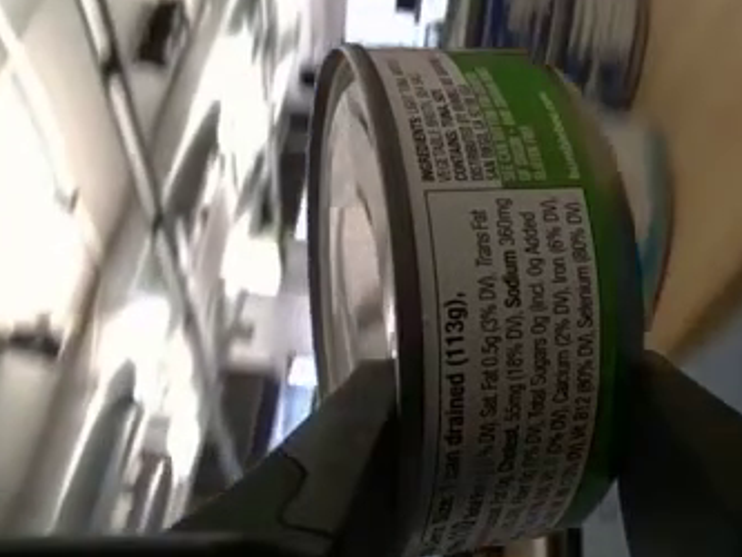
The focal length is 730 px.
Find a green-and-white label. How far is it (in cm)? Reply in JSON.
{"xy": [506, 197], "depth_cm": 8.9}
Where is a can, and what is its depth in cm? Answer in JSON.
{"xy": [473, 261], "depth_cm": 8.7}
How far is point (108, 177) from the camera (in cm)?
415.7
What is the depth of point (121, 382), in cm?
419.9
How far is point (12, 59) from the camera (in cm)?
334.0
